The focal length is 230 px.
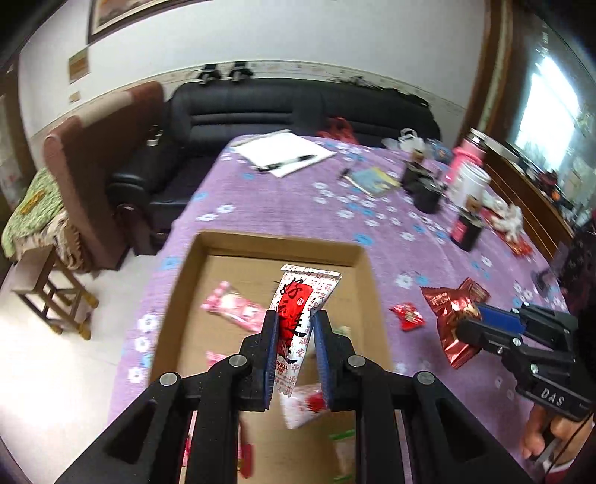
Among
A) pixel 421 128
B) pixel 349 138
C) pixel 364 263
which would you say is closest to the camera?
pixel 364 263

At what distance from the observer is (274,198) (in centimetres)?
37.8

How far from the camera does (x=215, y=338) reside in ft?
0.691

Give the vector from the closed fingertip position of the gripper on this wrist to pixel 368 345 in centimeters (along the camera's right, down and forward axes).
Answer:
(7.8, 5.9, 8.9)

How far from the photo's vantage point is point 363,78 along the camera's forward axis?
117.2 centimetres

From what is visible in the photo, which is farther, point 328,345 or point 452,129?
point 452,129

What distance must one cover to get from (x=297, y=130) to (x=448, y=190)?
1003mm

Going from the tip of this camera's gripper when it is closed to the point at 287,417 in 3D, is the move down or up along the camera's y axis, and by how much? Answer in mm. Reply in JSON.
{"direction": "down", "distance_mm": 104}

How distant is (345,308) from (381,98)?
148.6cm

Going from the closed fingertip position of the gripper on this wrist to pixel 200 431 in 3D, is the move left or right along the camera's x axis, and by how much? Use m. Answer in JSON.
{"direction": "left", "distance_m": 0.025}

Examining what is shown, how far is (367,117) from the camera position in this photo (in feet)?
3.906

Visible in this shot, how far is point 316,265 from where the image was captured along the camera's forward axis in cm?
28.8

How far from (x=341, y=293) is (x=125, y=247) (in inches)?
55.85

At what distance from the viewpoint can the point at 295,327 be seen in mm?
118

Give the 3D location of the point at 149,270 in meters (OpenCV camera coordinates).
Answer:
(-0.862, 0.081, 1.167)

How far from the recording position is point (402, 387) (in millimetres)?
67

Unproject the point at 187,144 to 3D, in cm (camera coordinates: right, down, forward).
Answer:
(-66.0, -69.5, 118.1)

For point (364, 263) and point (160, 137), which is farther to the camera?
point (160, 137)

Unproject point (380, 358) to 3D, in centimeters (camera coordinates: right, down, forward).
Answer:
(8.3, 9.8, 19.3)

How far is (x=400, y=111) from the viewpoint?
3.821ft

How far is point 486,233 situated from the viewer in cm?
36.2

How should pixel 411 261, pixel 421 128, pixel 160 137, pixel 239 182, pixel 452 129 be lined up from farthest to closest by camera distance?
pixel 452 129, pixel 421 128, pixel 160 137, pixel 239 182, pixel 411 261

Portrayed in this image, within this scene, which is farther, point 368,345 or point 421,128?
point 421,128

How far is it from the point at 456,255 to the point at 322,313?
344 mm

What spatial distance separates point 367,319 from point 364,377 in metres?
0.176

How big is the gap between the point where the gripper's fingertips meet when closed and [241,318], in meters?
0.098

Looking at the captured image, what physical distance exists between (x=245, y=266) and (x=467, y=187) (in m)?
0.506
